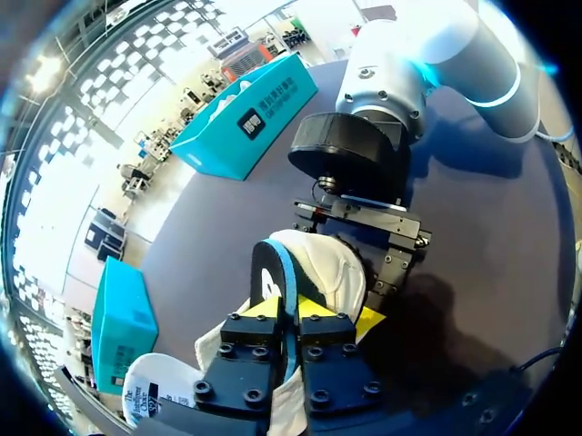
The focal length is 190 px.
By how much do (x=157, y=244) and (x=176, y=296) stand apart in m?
0.268

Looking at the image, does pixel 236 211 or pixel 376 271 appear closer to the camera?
pixel 376 271

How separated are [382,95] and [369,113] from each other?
0.021m

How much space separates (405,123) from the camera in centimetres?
13.3

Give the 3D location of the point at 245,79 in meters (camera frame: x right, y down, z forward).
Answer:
(-0.159, -0.515, 0.538)

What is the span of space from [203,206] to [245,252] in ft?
0.747

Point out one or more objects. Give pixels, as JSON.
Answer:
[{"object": "insole", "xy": [274, 267]}]

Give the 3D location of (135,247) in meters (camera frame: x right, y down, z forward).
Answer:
(-3.721, 0.608, 3.548)

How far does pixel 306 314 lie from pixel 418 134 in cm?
18.7

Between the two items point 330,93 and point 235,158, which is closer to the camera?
point 235,158

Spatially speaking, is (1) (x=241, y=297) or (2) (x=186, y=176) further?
(2) (x=186, y=176)

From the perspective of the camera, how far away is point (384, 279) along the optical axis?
126 mm

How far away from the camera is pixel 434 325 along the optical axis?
124 millimetres

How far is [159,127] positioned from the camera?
504.1 centimetres

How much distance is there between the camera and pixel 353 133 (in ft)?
0.297

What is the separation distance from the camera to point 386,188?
0.377 ft

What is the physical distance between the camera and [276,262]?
11.1 centimetres

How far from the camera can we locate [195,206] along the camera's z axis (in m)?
0.470
